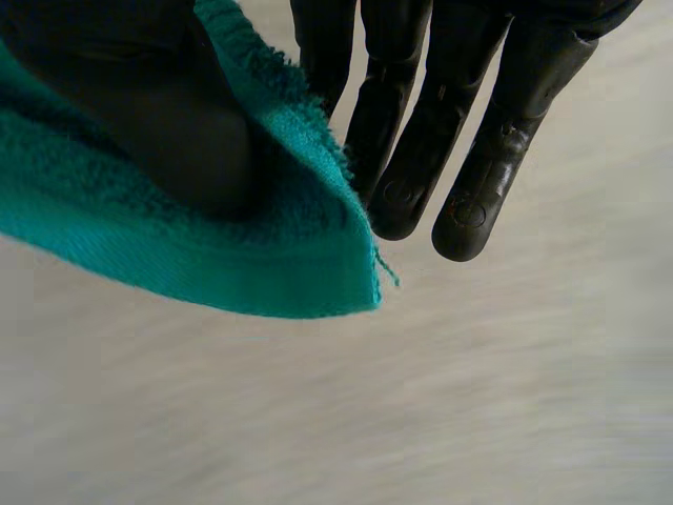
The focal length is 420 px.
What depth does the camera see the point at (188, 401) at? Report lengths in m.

0.535 m, roughly.

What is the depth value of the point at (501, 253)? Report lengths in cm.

62.1 cm.

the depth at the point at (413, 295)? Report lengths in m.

About 0.594 m from the camera.

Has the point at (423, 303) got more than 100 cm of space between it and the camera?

no

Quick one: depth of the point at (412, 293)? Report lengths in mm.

Around 593 mm.

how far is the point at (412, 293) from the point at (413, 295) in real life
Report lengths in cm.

I get 0.4 cm.

